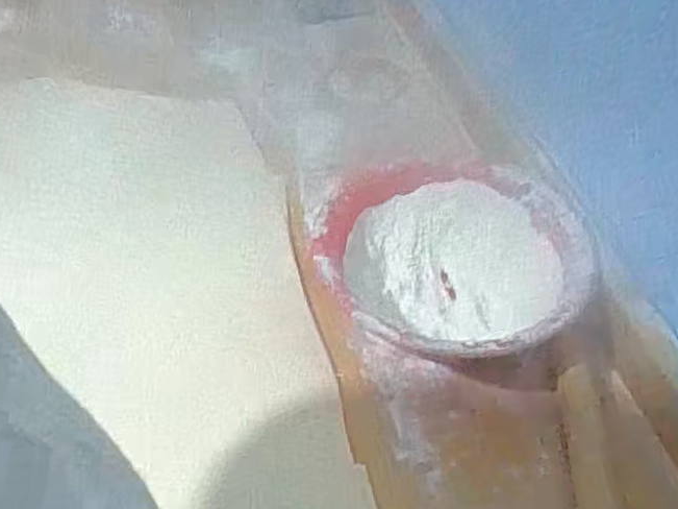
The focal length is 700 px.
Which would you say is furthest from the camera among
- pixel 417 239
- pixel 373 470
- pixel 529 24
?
pixel 417 239

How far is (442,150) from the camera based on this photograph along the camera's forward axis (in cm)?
59.6

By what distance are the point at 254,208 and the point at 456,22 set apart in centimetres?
20.8

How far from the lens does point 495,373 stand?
1.737 ft

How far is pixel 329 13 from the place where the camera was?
18.49 inches

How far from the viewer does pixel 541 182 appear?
584 mm

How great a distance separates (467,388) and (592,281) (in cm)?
12.2

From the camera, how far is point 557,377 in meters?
0.52

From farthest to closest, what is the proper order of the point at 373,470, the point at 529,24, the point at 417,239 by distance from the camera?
the point at 417,239, the point at 529,24, the point at 373,470

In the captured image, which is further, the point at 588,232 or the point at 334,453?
the point at 588,232

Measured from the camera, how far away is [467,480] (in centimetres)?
47.7

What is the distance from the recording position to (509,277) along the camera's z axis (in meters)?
0.57

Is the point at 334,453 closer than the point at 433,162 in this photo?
Yes

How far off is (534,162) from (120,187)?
1.135 ft

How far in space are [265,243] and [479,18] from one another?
0.23m

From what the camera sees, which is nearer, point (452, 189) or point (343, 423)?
point (343, 423)

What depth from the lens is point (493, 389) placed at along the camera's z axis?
52.4 cm

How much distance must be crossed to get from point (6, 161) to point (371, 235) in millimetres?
291

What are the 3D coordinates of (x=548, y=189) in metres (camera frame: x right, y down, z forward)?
(0.173, -0.054, 0.579)

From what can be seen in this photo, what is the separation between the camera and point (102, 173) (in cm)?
41.3

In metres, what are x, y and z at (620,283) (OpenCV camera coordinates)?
(0.204, 0.021, 0.511)

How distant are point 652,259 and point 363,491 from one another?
0.26 m

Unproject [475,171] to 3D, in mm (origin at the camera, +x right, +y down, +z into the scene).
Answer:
(118, -72, 606)
